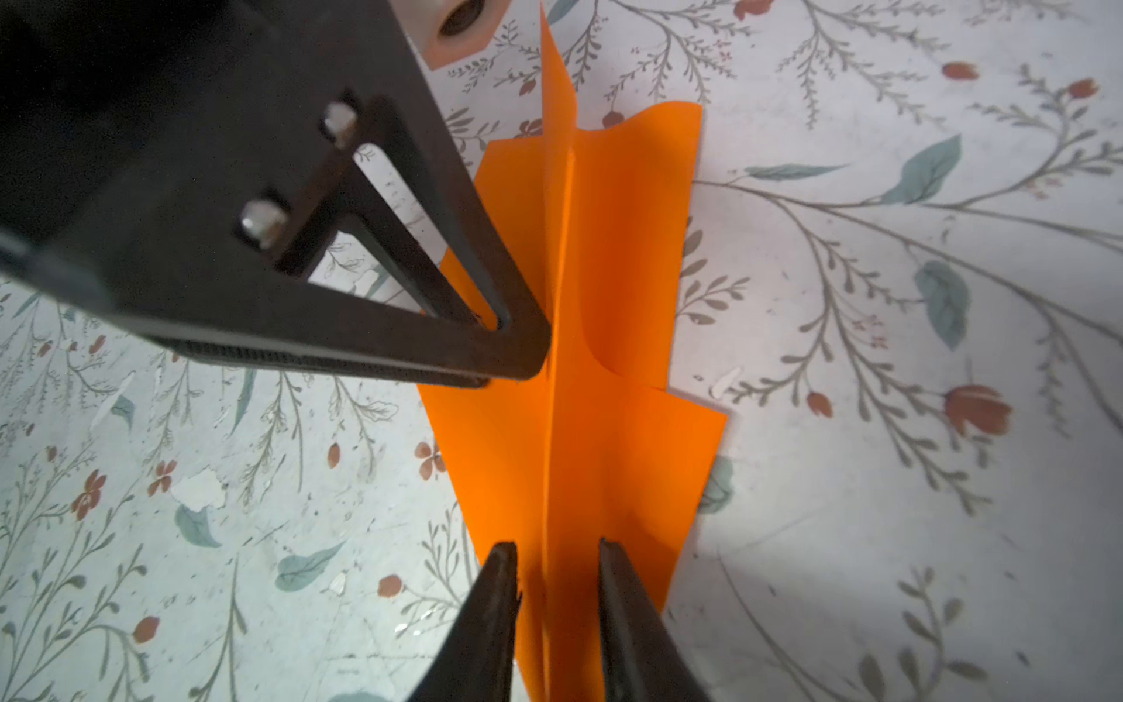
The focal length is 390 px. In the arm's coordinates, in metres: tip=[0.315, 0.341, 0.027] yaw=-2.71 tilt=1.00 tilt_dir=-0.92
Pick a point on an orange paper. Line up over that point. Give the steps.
Orange paper: pixel (607, 437)
Going straight down, the gripper lands at: (554, 566)
Error right in the image ≈ 0.014 m
Error up in the image ≈ 0.029 m
Image right, in the arm's axes = (cos(yaw), sin(yaw)) = (cos(-2.71), sin(-2.71)) = (-0.908, -0.418)
Image up, in the arm's axes = (-sin(yaw), cos(yaw)) = (0.418, -0.908)
Move = error right × image right + error up × image up = 0.014 × (-0.908, -0.418) + 0.029 × (0.418, -0.908) = (-0.001, -0.032) m
Target = tip + move = (0.315, 0.341) + (-0.001, -0.032) = (0.314, 0.309) m
Length of the move = √((-0.001)² + (-0.032)²) = 0.032 m
Lined up already (within 0.02 m)? 0.032 ≥ 0.02, so no
